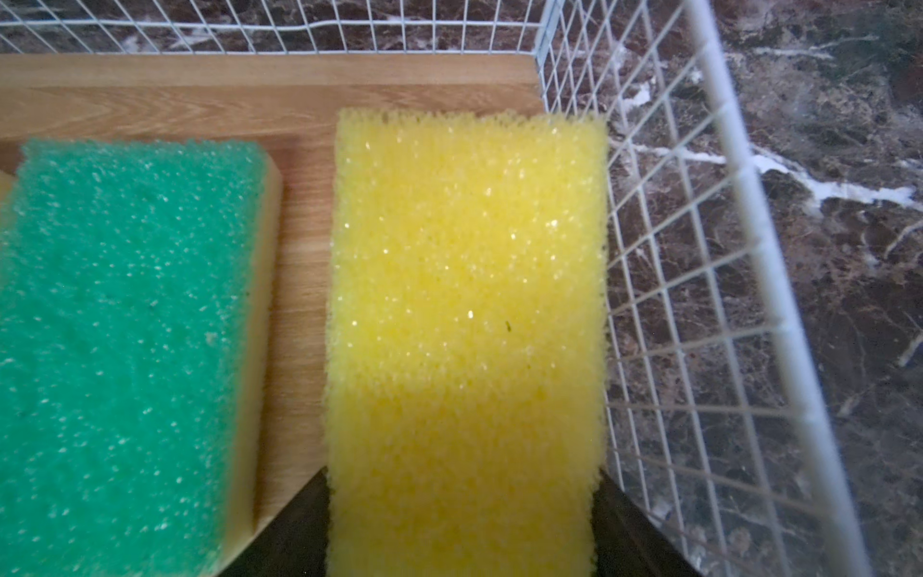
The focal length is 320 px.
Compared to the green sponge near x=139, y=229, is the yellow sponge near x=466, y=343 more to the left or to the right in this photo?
right
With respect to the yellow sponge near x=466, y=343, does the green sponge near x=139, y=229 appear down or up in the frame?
up
